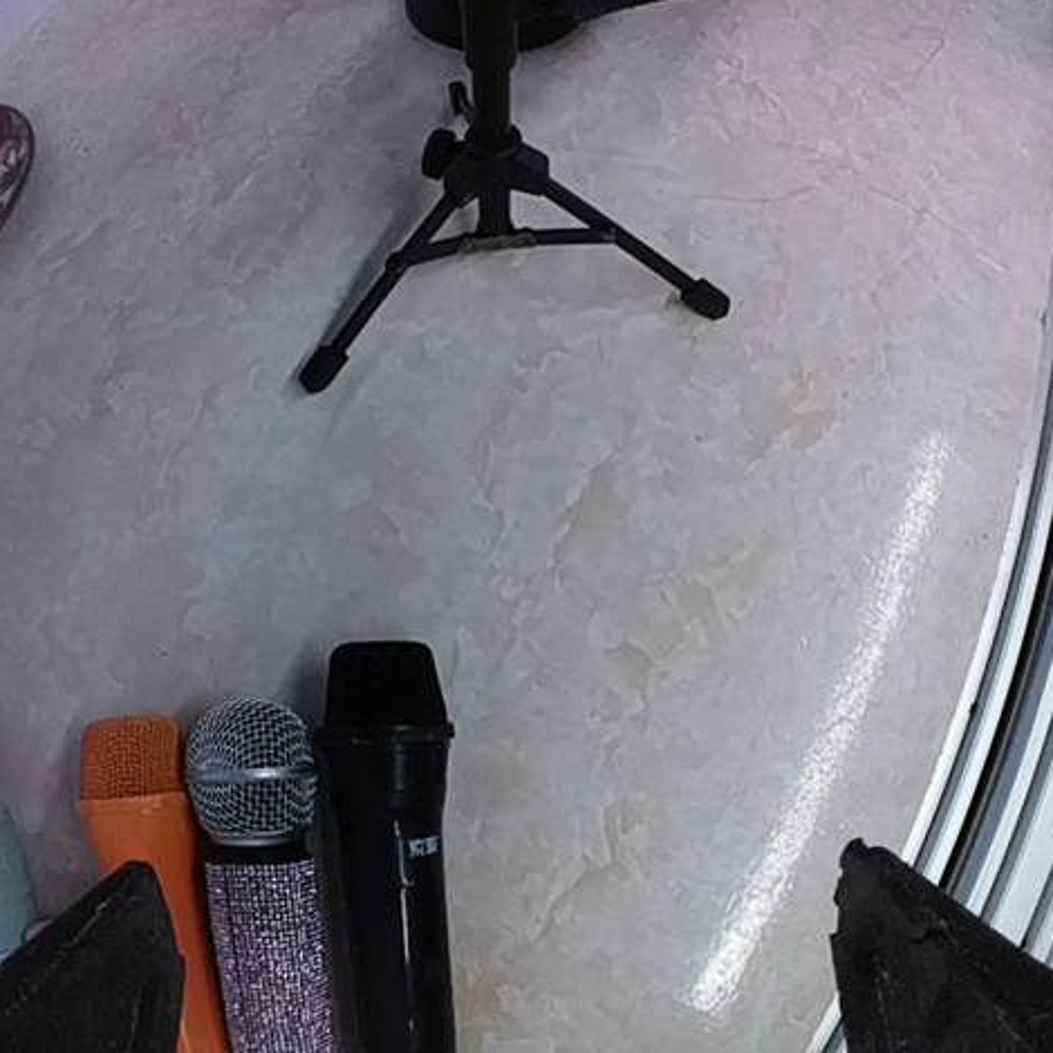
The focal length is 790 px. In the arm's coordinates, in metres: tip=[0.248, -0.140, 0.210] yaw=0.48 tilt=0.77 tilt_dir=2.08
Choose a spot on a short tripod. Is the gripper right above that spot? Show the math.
Short tripod: at (489, 166)
Going straight down, the gripper lands at: (518, 814)
Gap right in the picture ≈ -0.004 m
Gap up in the picture ≈ 0.247 m
Picture right, in the arm's axes = (cos(yaw), sin(yaw)) = (cos(0.48), sin(0.48)) = (0.887, 0.462)
Picture up, in the arm's axes = (-sin(yaw), cos(yaw)) = (-0.462, 0.887)
Move = gap right × picture right + gap up × picture up = -0.004 × (0.887, 0.462) + 0.247 × (-0.462, 0.887) = (-0.118, 0.217) m
New position = tip + move = (0.248, -0.140) + (-0.118, 0.217) = (0.130, 0.077) m
Length of the move = √((-0.118)² + 0.217²) = 0.247 m
Lined up (within 0.02 m)? 0.247 ≥ 0.02, so no
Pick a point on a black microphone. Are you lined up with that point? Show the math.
Black microphone: at (386, 733)
Going straight down, the gripper lands at: (518, 814)
Gap right in the picture ≈ -0.042 m
Gap up in the picture ≈ 0.030 m
Picture right, in the arm's axes = (cos(yaw), sin(yaw)) = (cos(0.48), sin(0.48)) = (0.887, 0.462)
Picture up, in the arm's axes = (-sin(yaw), cos(yaw)) = (-0.462, 0.887)
Move = gap right × picture right + gap up × picture up = -0.042 × (0.887, 0.462) + 0.030 × (-0.462, 0.887) = (-0.051, 0.007) m
New position = tip + move = (0.248, -0.140) + (-0.051, 0.007) = (0.197, -0.133) m
Length of the move = √((-0.051)² + 0.007²) = 0.051 m
Lined up (within 0.02 m)? 0.051 ≥ 0.02, so no
